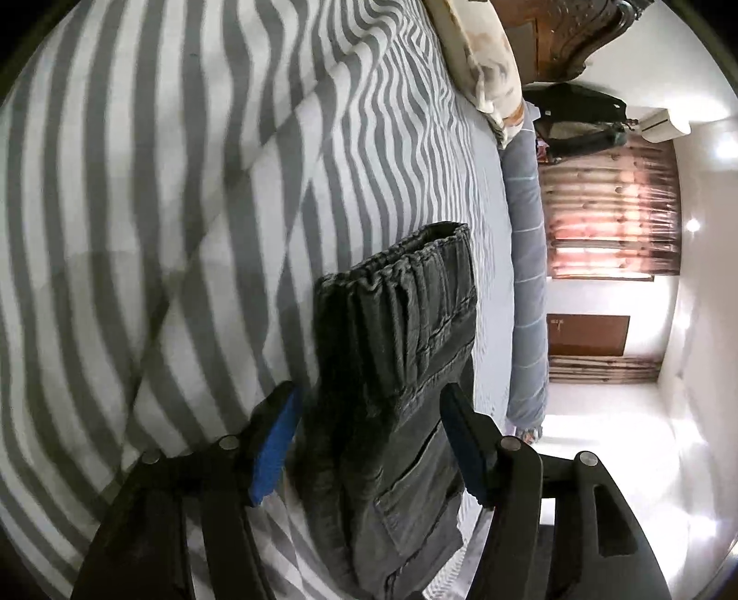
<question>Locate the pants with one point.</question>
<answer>(396, 369)</answer>
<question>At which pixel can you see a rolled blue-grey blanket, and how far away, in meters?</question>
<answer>(526, 276), 1.0 meters</answer>
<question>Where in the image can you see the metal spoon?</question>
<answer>No metal spoon in this image.</answer>
